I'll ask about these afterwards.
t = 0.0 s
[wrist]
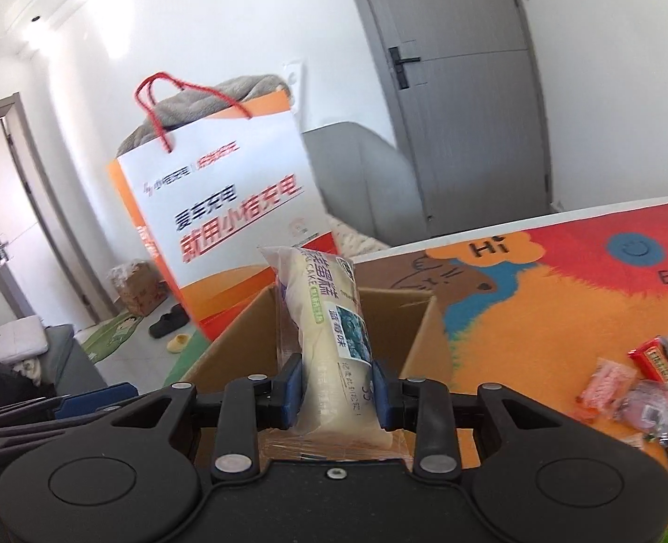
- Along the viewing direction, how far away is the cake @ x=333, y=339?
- roughly 5.2 in
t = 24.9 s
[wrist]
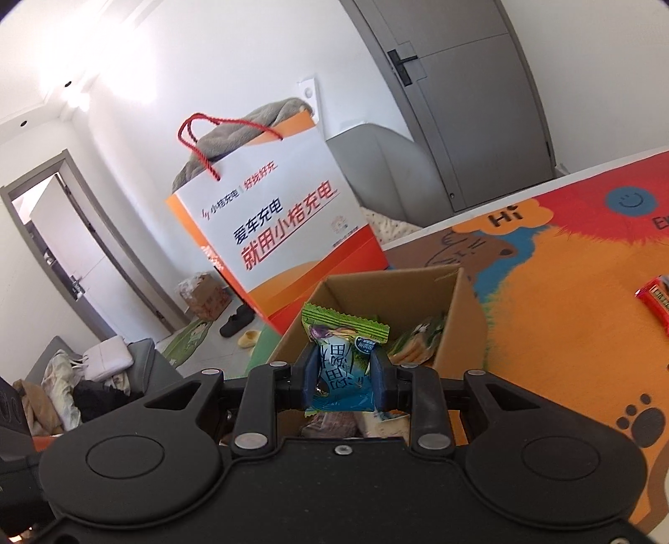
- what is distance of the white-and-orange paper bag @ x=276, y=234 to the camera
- roughly 15.2 in
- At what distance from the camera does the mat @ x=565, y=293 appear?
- roughly 10.9 in
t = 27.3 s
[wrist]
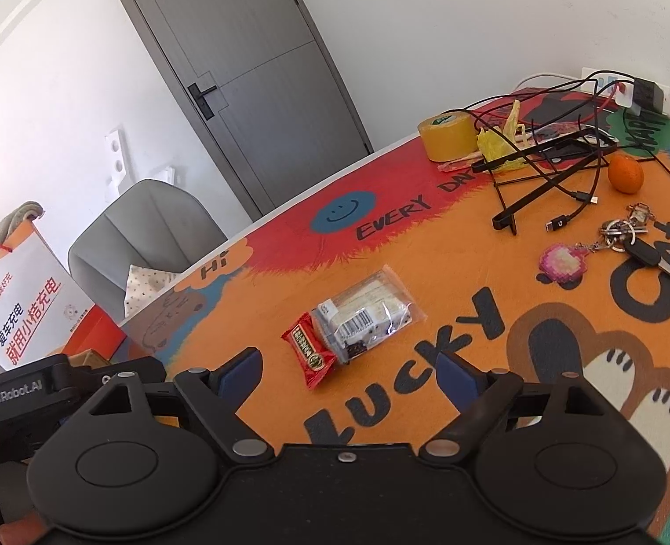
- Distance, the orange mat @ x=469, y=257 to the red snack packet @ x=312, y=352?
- roughly 6.2 in
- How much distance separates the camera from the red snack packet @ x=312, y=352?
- roughly 9.8 in
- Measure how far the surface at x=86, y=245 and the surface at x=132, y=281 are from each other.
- roughly 8.0 in
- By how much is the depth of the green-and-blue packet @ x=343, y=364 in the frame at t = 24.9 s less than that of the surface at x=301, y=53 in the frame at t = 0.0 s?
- 56.0 in
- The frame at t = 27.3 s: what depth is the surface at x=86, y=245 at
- roughly 30.3 in
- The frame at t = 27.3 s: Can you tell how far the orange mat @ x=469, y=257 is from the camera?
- roughly 10.7 in
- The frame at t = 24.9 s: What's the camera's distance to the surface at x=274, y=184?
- roughly 14.5 in
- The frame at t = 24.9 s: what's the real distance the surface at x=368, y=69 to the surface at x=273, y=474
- roughly 74.0 in
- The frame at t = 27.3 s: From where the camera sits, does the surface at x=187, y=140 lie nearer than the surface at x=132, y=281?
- no
